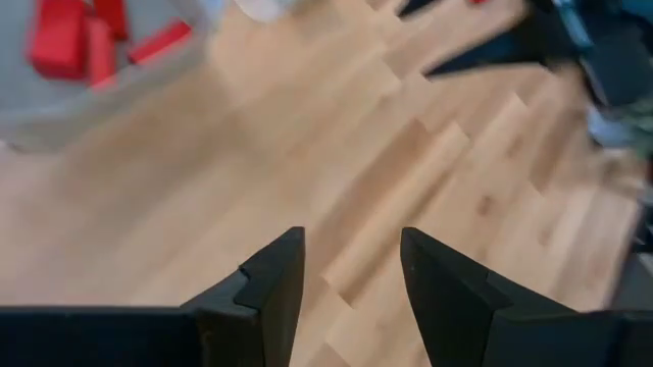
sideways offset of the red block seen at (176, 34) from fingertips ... Left: 14.7 centimetres.
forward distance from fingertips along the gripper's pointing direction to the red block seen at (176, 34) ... 22.5 centimetres.
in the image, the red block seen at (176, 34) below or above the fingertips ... Above.
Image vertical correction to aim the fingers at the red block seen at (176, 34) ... Up.
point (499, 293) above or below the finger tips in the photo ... Below.
